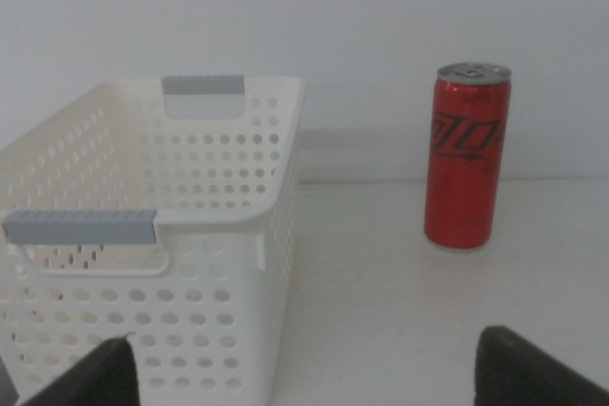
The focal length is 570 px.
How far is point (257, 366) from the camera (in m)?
0.318
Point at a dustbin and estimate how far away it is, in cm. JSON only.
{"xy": [136, 240], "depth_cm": 25.8}
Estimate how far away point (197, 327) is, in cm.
29.7
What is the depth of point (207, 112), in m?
0.503
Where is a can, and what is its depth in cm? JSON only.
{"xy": [464, 159], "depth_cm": 43.8}
